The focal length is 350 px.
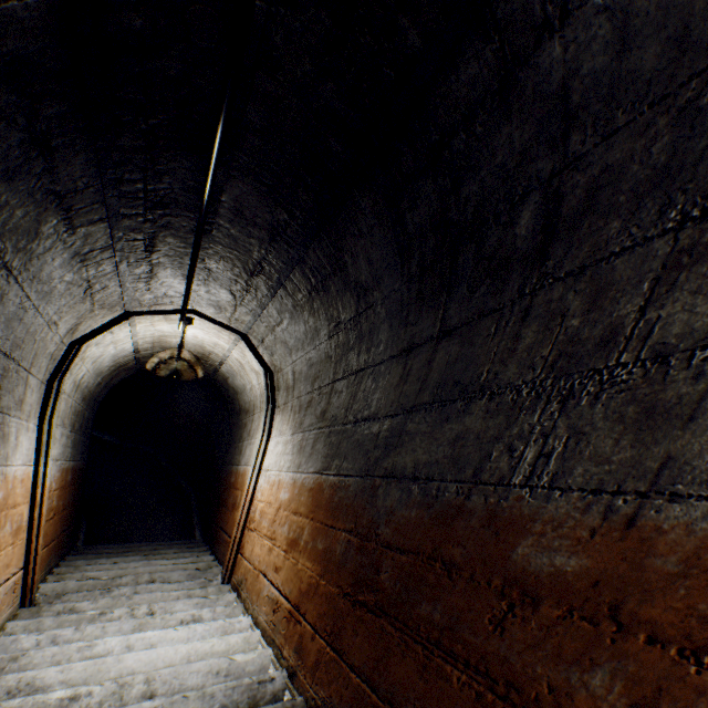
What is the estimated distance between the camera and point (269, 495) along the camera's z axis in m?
3.05

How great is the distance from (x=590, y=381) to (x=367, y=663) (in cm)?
145

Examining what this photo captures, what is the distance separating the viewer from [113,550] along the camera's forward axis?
492cm

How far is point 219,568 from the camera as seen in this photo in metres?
4.17

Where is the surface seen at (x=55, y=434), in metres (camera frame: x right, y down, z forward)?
(-2.56, 0.69, 3.04)

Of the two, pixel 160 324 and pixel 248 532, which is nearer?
pixel 160 324

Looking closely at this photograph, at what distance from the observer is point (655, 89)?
756 mm

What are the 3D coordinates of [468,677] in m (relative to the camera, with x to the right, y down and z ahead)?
(0.34, 0.95, 1.04)

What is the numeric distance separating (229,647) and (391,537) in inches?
77.0

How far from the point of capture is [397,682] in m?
1.30

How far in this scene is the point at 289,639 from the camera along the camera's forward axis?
219 cm

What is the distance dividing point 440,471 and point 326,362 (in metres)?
1.17

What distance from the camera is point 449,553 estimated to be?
3.89 ft

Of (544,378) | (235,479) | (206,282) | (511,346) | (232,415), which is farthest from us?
(232,415)

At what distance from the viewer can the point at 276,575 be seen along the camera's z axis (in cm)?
258

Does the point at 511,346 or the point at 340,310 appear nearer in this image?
the point at 511,346

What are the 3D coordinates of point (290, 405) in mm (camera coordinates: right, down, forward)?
(-523, 423, 2908)

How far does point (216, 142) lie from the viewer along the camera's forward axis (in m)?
1.13

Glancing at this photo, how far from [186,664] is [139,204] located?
2.67m

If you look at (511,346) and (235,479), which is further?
(235,479)

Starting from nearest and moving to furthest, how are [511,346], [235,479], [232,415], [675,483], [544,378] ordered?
[675,483] < [544,378] < [511,346] < [235,479] < [232,415]

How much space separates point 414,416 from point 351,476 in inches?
23.6

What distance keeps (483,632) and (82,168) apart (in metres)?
2.06
